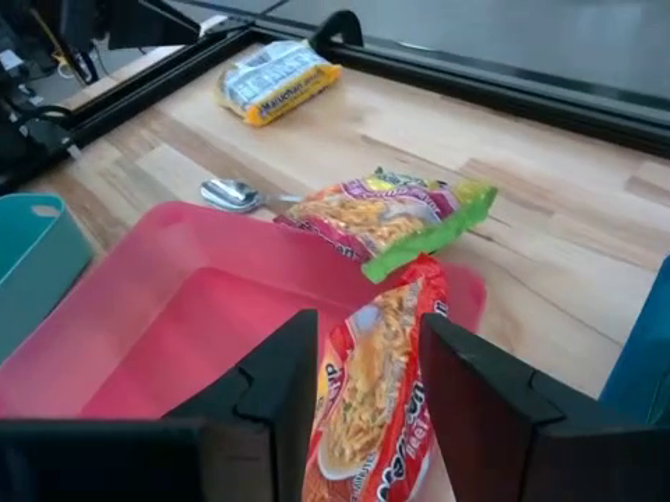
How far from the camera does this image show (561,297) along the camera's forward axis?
302 millimetres

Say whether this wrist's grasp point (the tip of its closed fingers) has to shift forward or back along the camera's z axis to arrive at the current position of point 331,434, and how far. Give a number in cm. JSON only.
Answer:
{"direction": "forward", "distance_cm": 8.2}

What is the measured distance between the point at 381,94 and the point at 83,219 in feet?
1.156

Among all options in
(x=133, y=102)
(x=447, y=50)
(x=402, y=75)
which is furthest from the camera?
(x=447, y=50)

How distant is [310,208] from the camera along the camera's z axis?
1.070ft

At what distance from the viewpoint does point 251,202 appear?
1.391ft

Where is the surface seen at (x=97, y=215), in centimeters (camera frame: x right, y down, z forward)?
(-25.2, -3.8, 47.5)

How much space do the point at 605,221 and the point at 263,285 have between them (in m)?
0.261

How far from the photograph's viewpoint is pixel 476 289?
9.27 inches

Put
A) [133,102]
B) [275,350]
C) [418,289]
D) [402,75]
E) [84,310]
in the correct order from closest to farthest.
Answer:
[275,350] → [418,289] → [84,310] → [402,75] → [133,102]

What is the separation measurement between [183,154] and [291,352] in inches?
19.18

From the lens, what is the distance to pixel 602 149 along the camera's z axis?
383mm

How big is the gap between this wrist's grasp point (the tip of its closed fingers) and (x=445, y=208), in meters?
0.191

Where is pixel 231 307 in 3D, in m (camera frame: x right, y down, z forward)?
(-0.081, 0.044, 0.355)

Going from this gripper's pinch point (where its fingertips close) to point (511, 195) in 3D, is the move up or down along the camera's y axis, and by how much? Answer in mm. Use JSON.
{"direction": "up", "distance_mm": 64}

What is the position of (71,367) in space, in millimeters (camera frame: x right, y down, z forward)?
(-185, 82, 314)

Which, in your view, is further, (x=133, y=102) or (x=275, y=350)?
(x=133, y=102)

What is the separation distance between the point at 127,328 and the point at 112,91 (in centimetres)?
43.4

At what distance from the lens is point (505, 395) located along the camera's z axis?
0.066 meters

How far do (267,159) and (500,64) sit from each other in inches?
80.44

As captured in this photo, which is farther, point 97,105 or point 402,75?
point 97,105

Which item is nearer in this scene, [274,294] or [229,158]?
[274,294]

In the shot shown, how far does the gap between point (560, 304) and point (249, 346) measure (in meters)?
0.214

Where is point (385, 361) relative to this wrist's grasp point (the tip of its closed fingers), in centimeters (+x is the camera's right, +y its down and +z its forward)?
(1.3, 2.9, 8.6)

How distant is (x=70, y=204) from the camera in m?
0.501

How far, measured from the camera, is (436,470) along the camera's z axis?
0.248 meters

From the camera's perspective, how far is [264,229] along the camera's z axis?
0.316 m
